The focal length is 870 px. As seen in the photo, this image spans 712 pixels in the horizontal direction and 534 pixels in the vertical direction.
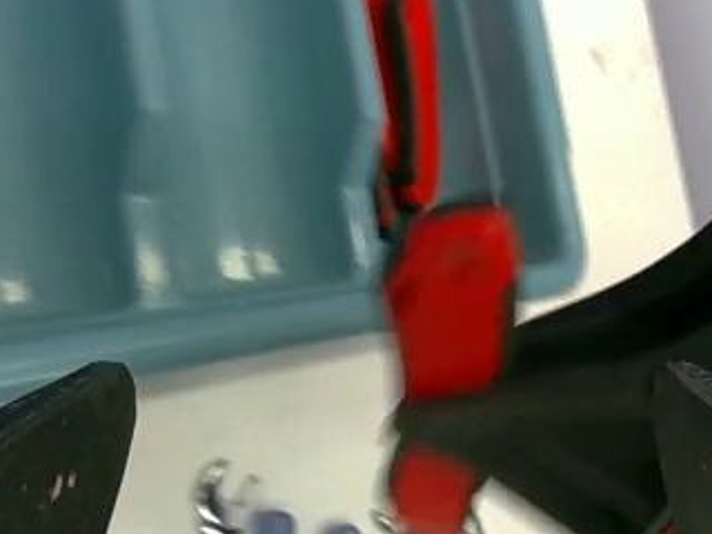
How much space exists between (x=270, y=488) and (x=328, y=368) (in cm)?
7.6

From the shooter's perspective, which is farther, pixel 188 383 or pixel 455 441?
pixel 188 383

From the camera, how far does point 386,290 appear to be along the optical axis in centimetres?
24.3

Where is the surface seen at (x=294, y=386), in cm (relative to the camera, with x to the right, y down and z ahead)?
(-3.3, 6.5, 47.8)

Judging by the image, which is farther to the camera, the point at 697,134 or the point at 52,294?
the point at 697,134

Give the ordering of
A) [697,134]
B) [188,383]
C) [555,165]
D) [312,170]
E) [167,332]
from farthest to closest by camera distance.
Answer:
[697,134] → [555,165] → [312,170] → [188,383] → [167,332]

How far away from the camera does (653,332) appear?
23.6cm

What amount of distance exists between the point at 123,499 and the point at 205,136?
0.183 m

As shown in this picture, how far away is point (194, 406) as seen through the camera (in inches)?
17.26

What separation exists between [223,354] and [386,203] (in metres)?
0.180

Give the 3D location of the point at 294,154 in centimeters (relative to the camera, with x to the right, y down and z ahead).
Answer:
(-3.2, -6.0, 47.3)

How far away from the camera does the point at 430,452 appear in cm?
26.0

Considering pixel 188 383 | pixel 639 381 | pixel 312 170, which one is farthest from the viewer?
pixel 312 170

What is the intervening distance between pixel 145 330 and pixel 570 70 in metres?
0.501

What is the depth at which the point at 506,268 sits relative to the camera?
227mm

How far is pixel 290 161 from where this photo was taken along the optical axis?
18.67 inches

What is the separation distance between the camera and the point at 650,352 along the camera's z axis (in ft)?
0.748

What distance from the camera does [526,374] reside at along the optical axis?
0.793 feet

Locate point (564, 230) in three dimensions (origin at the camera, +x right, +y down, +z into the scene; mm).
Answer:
(124, -22, 508)

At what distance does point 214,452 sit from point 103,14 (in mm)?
213

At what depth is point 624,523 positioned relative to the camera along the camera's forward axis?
9.65 inches

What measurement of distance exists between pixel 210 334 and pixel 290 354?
135 mm

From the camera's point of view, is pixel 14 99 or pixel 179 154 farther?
pixel 179 154
